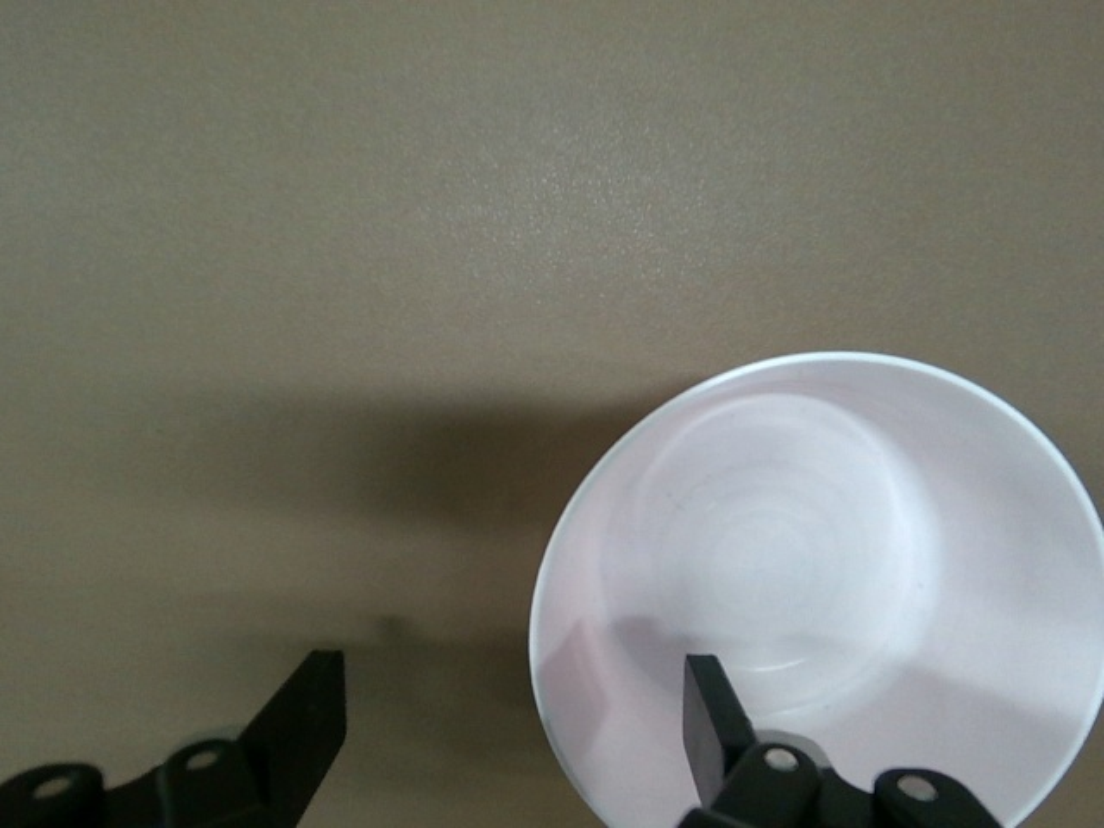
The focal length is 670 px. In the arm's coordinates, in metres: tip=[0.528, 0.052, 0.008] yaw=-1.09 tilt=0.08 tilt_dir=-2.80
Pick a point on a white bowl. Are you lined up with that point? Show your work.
White bowl: pixel (849, 525)
Spot straight below the gripper: (519, 640)
Gap right in the image ~ 0.086 m
Gap up in the image ~ 0.032 m
Image right, in the arm's axes = (cos(yaw), sin(yaw)) = (cos(-1.09), sin(-1.09)) = (0.462, -0.887)
Image up, in the arm's axes = (-sin(yaw), cos(yaw)) = (0.887, 0.462)
Move = gap right * image right + gap up * image up = 0.086 * (0.462, -0.887) + 0.032 * (0.887, 0.462) = (0.068, -0.061) m
Goal = tip + move = (0.528, 0.052) + (0.068, -0.061) = (0.596, -0.009) m
Distance to move = sqrt(0.068**2 + (-0.061)**2) = 0.091 m
Lined up (within 0.02 m)? 0.091 >= 0.02, so no
